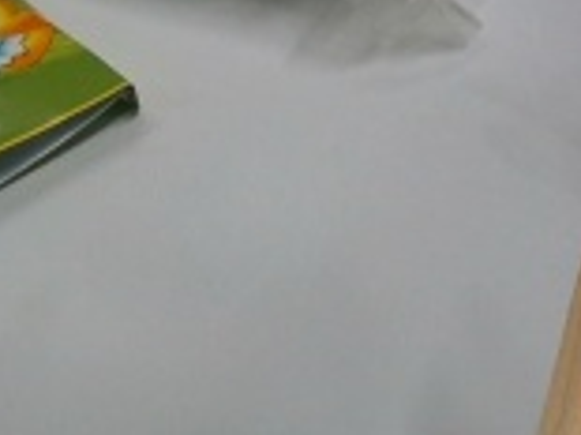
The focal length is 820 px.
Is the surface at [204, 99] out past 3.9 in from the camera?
Yep
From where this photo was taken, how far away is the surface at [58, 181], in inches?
8.0 in
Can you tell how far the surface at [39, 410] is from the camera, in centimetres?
15.7 cm
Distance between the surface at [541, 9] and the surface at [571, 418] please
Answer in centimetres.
16.5 cm
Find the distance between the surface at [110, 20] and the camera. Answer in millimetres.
260 mm
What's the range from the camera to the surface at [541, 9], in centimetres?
30.0 cm
